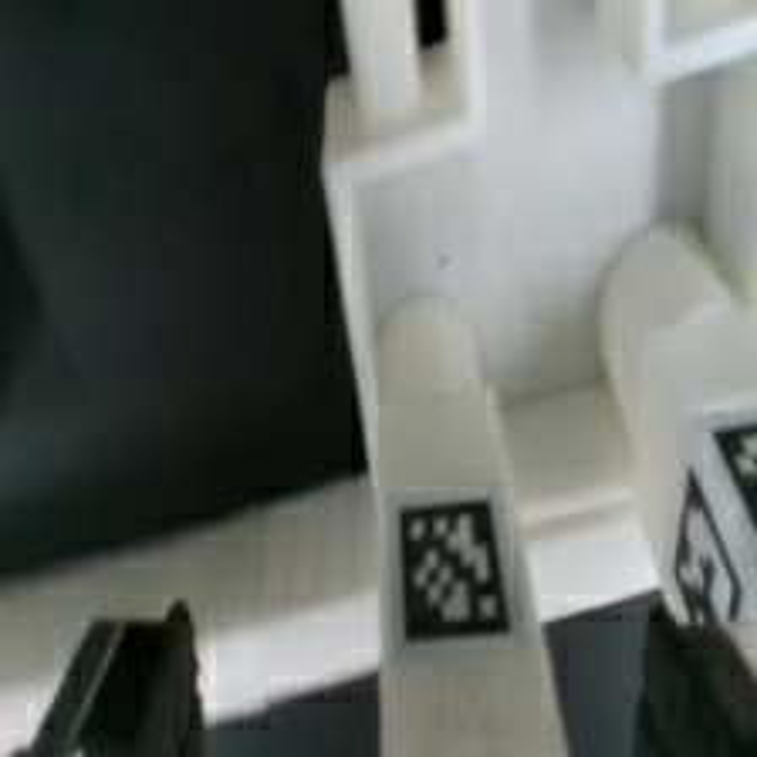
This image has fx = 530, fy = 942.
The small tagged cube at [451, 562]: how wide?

24 mm

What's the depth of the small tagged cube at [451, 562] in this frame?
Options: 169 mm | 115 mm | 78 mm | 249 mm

115 mm

